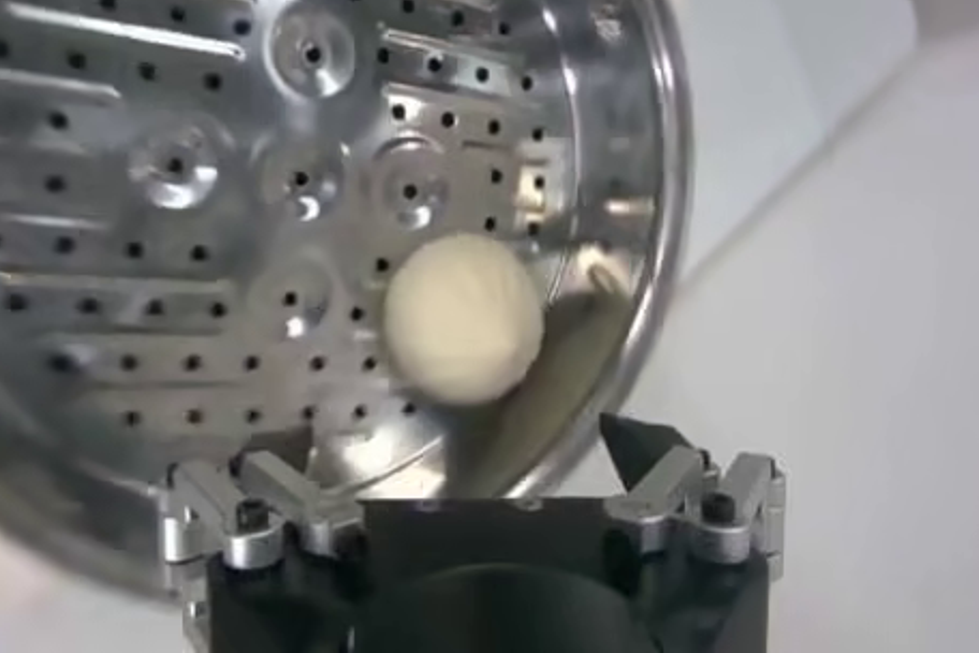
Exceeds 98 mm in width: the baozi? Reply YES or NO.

NO.

